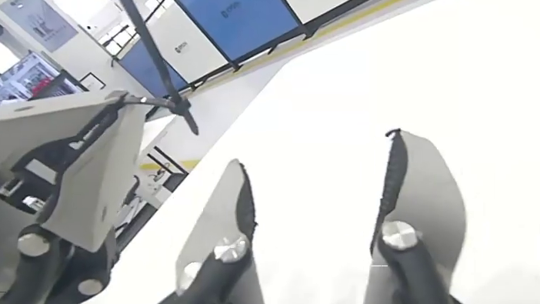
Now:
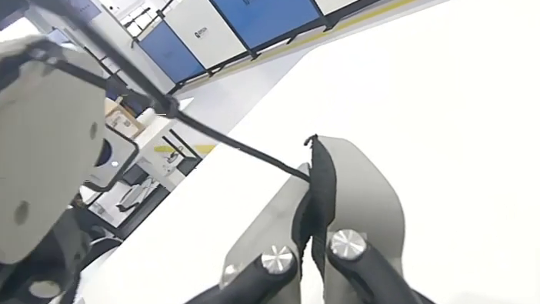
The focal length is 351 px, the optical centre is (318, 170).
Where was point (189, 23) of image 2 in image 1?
[169, 38]
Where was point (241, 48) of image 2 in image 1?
[223, 60]
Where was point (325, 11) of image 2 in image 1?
[303, 19]
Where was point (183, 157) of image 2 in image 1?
[170, 173]
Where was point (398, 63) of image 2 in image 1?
[371, 71]
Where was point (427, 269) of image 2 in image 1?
hidden
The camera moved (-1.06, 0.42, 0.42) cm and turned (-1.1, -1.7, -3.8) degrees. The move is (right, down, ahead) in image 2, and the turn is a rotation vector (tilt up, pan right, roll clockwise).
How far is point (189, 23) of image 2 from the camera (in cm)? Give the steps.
Match in image 1: (169, 38)
Lens distortion: small
Corrected for the turn = (169, 38) rotated by (1.1, 1.7, 3.8) degrees = (189, 23)
Disparity in x = 189 - 189 = 0 px, too small to triangulate
Estimated depth ≈ 397.0 cm
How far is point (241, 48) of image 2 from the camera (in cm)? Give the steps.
Match in image 1: (223, 60)
Lens distortion: small
Corrected for the turn = (223, 60) rotated by (1.1, 1.7, 3.8) degrees = (241, 48)
Disparity in x = 241 - 241 = 0 px, too small to triangulate
Estimated depth ≈ 388.4 cm
